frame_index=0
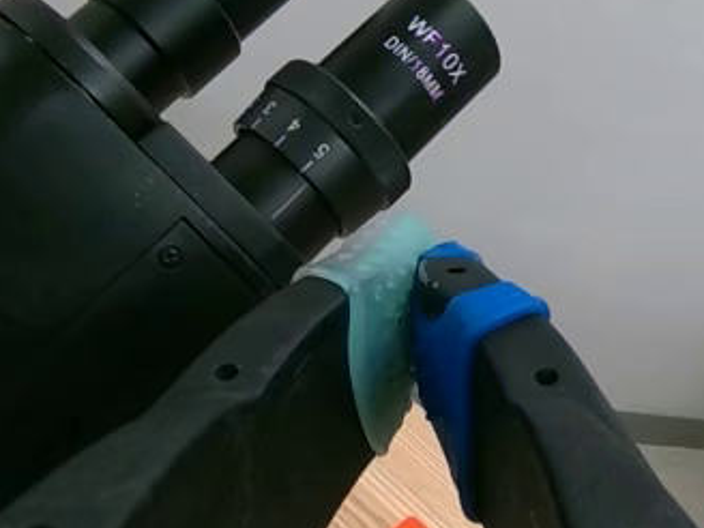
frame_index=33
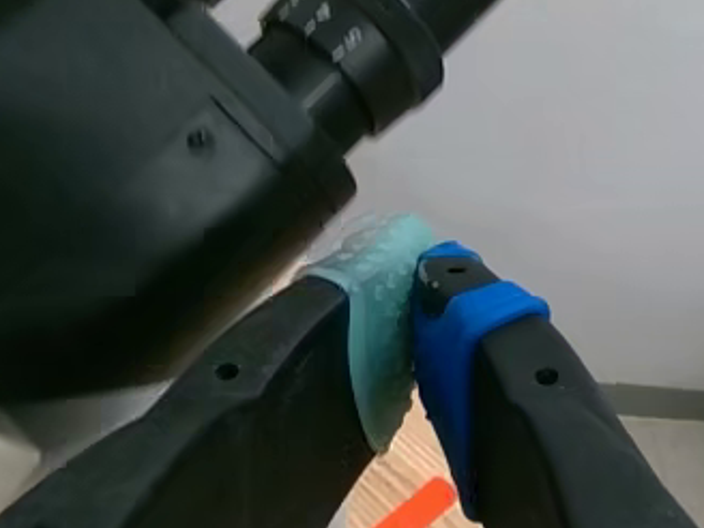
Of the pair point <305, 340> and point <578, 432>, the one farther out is point <305, 340>.
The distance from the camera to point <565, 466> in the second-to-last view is 7.3 cm.
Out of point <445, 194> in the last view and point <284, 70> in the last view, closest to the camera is point <284, 70> in the last view.
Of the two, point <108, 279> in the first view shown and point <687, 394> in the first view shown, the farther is point <687, 394> in the first view shown.
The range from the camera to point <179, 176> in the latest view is 14.4 cm.
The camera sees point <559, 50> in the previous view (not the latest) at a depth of 101.3 cm.
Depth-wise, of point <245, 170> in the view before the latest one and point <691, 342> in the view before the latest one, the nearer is point <245, 170> in the view before the latest one.
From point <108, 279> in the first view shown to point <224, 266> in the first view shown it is 1.9 cm.
